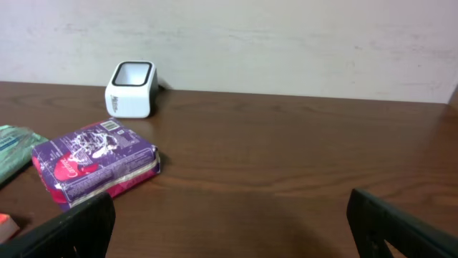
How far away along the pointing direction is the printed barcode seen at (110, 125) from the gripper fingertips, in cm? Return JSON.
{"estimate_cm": 24.7}

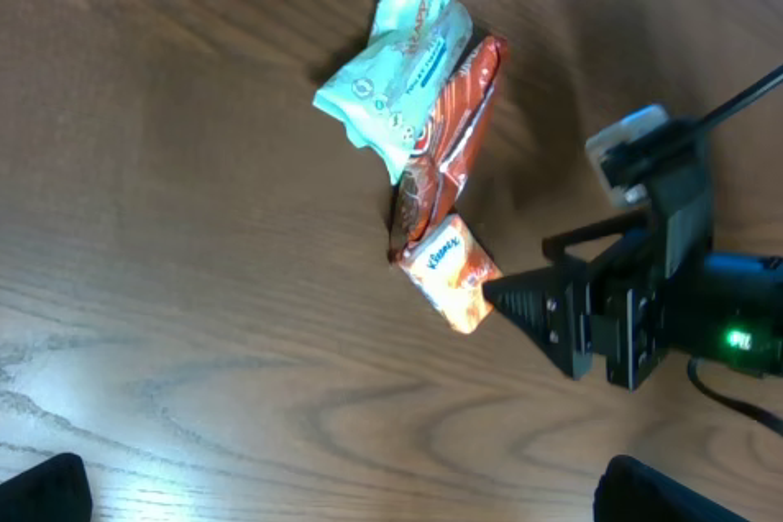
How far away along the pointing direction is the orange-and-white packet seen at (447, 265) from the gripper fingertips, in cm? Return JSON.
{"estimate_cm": 27.2}

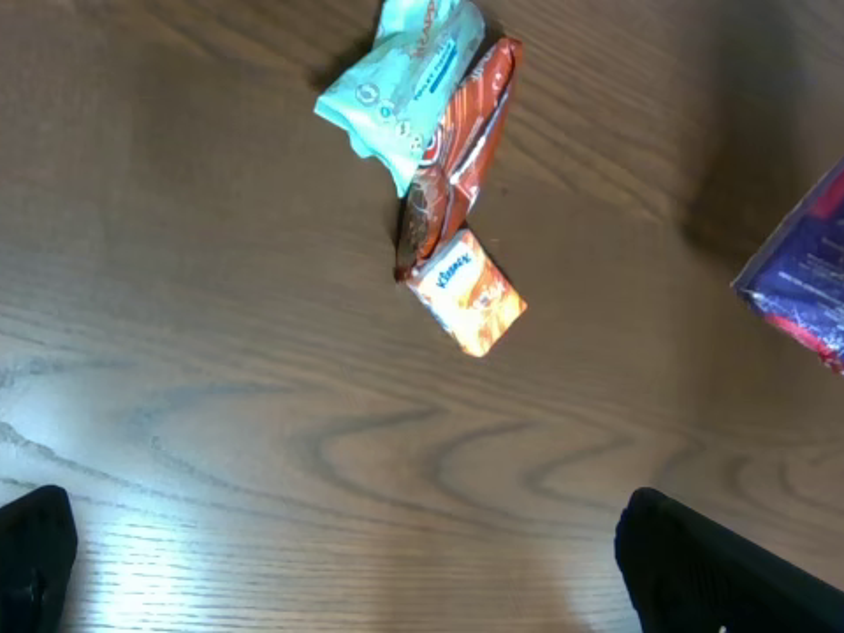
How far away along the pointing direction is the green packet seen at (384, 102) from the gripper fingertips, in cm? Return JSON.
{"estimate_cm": 28.2}

